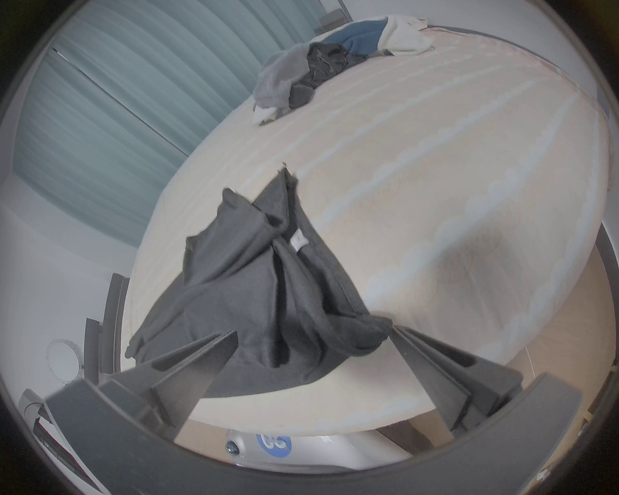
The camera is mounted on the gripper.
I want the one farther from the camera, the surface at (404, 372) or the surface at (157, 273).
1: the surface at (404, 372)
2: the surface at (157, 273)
2
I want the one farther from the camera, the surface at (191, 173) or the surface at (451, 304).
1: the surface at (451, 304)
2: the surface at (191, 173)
2
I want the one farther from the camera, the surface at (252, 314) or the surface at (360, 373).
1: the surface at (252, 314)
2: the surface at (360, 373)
1
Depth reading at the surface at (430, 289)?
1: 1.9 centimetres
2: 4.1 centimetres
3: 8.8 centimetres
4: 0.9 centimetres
3
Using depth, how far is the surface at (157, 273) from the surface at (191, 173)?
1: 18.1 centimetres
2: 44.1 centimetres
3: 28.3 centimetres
2
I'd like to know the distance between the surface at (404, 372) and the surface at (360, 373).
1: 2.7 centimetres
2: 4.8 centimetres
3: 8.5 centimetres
1
